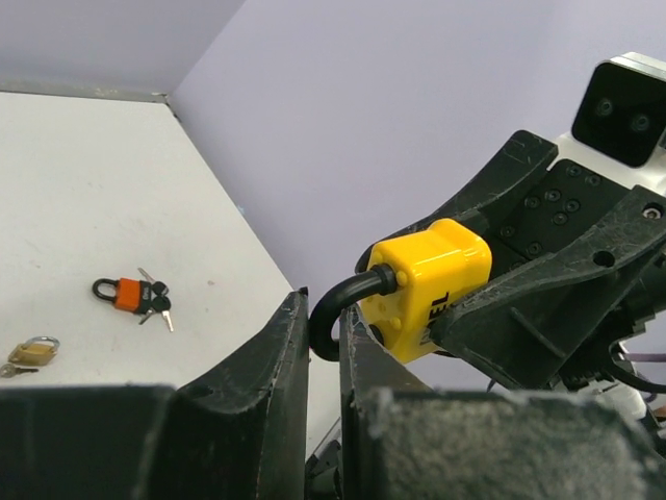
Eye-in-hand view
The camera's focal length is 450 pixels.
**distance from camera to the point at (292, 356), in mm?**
94

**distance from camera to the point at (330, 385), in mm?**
78

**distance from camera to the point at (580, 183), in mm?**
194

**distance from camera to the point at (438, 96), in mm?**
757

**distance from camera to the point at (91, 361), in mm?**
538

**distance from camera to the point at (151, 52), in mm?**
832

